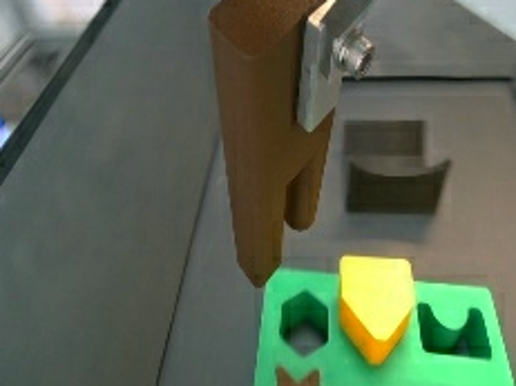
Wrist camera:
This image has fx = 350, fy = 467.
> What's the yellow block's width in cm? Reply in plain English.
Roughly 5.8 centimeters.
